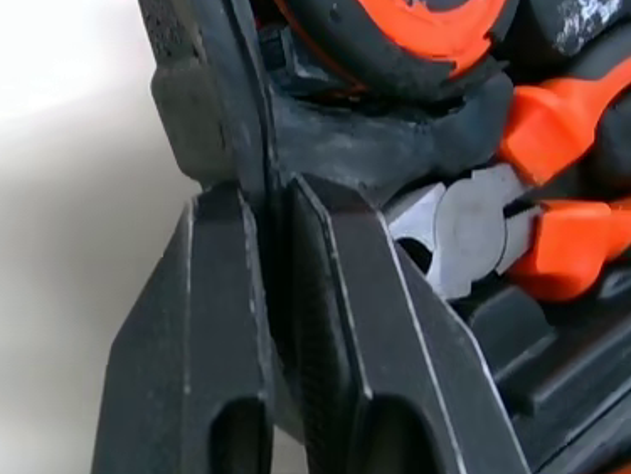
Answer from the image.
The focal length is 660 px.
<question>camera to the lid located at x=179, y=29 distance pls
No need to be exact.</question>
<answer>About 90 mm from the camera.</answer>
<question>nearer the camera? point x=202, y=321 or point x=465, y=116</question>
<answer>Point x=202, y=321, I think.</answer>
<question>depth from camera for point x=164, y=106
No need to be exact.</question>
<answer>It's about 102 mm away.</answer>
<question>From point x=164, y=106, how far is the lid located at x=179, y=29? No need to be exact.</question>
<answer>That's roughly 15 mm.</answer>
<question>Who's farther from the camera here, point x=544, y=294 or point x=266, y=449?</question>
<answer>I think point x=544, y=294.</answer>
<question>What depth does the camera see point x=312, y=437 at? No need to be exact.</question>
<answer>I'd estimate 71 mm.</answer>
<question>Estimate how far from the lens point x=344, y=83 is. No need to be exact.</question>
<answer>104 mm.</answer>
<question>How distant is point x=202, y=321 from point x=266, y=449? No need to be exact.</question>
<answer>Just about 13 mm.</answer>
